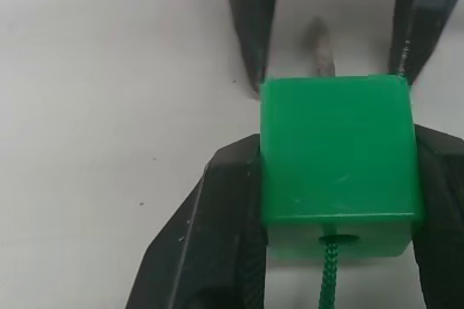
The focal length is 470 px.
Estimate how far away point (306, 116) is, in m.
0.09
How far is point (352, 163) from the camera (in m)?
0.08
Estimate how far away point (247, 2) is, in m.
0.12
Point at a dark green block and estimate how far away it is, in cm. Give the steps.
Location: (340, 156)
Opposite edges: (340, 77), (343, 254)
Apparent size = √((343 − 340)² + (254 − 77)²) = 177 px
Actual size ≈ 3.4 cm
Depth = focal length × actual size ÷ apparent size = 470 × 3.4 ÷ 177 = 9.0 cm
